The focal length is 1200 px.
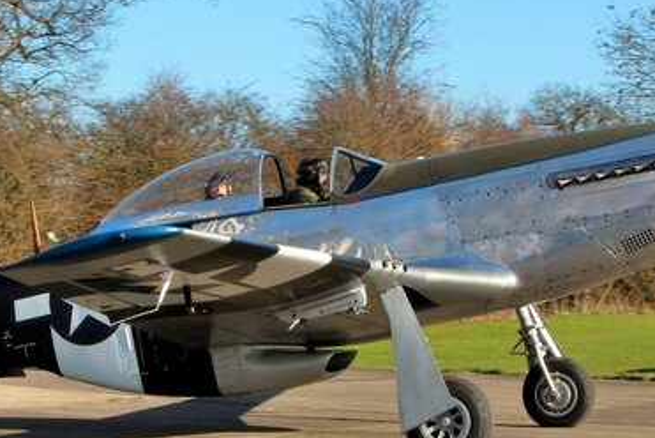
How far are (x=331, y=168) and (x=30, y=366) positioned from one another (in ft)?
11.3

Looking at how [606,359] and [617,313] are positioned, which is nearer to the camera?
[606,359]

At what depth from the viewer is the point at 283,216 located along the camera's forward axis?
9.22 meters

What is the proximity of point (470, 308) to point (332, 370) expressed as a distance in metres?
1.23

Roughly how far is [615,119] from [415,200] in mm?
24691

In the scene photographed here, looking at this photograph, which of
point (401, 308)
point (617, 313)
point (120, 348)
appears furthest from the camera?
point (617, 313)

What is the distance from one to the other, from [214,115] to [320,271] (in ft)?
77.6

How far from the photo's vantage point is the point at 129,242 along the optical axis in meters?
6.88

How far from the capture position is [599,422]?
10.4 m

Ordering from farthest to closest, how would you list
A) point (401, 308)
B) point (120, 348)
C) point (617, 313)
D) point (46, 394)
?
1. point (617, 313)
2. point (46, 394)
3. point (120, 348)
4. point (401, 308)

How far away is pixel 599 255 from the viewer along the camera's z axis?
353 inches

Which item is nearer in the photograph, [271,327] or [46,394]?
[271,327]

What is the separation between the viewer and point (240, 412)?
39.7ft

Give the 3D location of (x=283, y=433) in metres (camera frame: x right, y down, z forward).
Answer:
(-0.38, 1.85, 10.34)

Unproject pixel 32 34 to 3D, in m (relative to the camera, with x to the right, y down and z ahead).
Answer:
(-6.97, -4.36, 27.97)

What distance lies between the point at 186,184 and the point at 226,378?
1647mm

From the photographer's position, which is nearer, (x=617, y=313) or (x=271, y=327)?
(x=271, y=327)

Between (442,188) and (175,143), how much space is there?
67.6 ft

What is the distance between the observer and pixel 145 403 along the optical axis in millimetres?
13346

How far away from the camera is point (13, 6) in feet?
91.7

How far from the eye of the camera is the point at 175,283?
8130 mm

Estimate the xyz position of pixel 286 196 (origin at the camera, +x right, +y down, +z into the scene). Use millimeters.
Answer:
(-319, -173, 9377)

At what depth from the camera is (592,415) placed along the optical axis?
10.9 m
